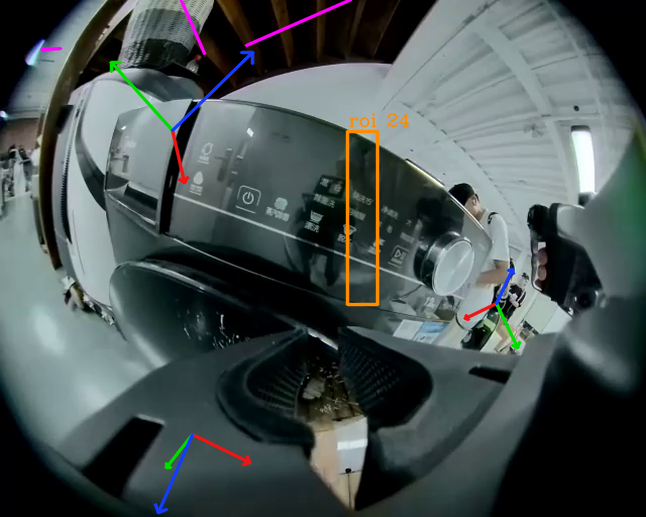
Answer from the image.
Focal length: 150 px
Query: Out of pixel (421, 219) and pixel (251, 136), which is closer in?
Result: pixel (251, 136)
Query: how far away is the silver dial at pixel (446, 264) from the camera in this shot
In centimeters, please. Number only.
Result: 12.3
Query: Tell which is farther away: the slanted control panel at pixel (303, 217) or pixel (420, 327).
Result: pixel (420, 327)
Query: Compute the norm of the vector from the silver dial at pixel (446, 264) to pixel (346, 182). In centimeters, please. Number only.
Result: 12.1
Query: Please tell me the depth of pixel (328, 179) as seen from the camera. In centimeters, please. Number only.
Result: 11.0
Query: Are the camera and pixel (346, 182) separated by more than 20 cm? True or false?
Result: False.
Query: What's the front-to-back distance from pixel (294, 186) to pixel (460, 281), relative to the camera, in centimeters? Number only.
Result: 2.3
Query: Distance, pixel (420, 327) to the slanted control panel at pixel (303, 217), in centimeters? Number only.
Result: 20.1
